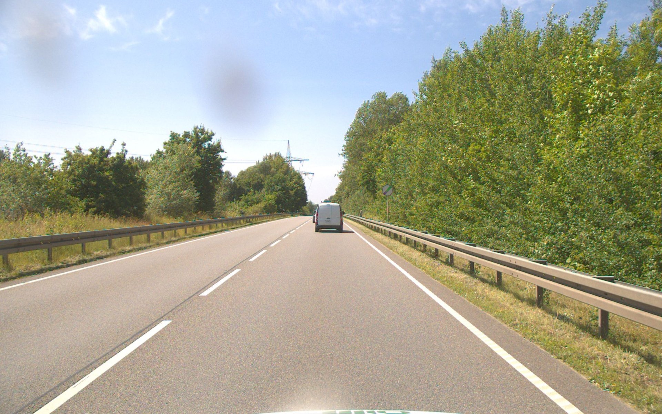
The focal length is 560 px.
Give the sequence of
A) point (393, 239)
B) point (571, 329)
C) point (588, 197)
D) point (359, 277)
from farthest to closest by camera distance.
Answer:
point (393, 239)
point (359, 277)
point (588, 197)
point (571, 329)

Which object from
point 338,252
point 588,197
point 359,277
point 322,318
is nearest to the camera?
point 322,318

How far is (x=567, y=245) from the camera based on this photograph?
11838mm

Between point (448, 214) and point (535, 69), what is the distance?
709cm

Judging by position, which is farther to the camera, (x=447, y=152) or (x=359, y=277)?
(x=447, y=152)

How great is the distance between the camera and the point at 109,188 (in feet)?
108

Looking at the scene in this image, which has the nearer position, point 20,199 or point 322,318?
point 322,318

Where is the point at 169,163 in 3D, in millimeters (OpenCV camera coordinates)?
(-12995, -2948, 43238)

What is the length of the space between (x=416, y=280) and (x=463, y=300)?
8.49ft

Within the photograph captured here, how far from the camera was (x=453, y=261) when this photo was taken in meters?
14.5

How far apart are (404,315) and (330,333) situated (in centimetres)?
150

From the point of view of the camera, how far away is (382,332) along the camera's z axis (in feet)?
22.8

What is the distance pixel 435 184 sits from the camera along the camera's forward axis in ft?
77.1

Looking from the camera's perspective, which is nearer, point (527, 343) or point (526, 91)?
point (527, 343)

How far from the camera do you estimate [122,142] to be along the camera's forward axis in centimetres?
3412

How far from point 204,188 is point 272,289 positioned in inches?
1739

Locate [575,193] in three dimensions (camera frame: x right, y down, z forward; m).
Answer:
(5.27, -0.22, 12.26)

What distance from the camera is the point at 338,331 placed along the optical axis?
271 inches

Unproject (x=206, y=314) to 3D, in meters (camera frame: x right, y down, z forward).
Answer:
(-1.84, 1.49, 7.85)

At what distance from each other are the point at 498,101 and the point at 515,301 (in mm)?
13528

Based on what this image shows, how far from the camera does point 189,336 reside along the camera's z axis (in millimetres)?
6511

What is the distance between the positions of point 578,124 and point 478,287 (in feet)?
21.6

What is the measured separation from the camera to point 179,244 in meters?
21.9
